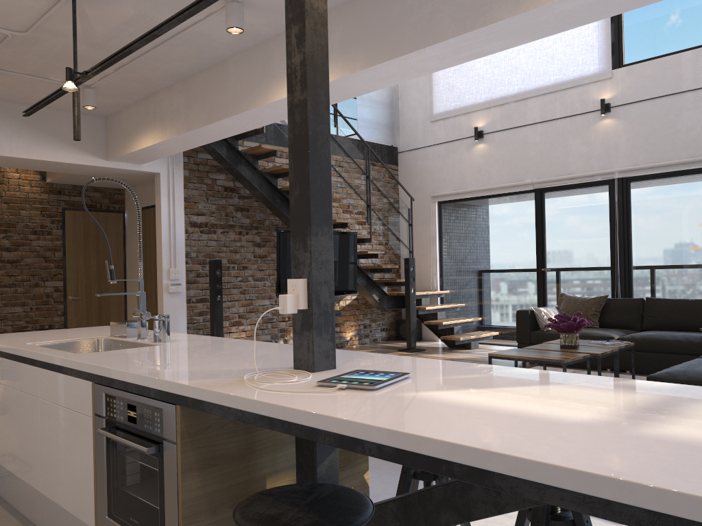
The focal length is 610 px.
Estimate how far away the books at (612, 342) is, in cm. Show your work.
Edge pixels: (591, 343), (631, 342)
Physical span ≈ 35.4 cm
Apparent span = sqrt((631 - 591)^2 + (343 - 342)^2) = 40 px
Depth = focal length * physical span / apparent span = 610 * 35.4 / 40 = 539.9 cm
